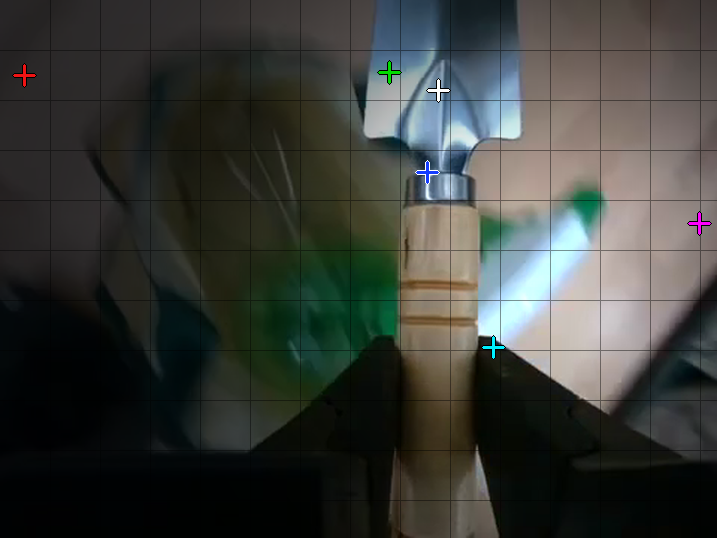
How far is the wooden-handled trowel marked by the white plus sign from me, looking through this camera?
roughly 10.1cm
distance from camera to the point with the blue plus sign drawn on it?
roughly 10.0cm
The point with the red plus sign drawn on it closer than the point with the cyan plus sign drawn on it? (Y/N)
N
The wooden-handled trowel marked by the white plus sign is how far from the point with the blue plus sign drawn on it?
roughly 1.8cm
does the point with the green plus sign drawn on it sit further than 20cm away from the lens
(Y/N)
N
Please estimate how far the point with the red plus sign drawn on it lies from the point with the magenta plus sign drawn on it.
roughly 48.6cm
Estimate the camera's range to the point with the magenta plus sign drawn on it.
roughly 38.4cm
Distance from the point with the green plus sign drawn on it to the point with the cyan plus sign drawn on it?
roughly 6.2cm
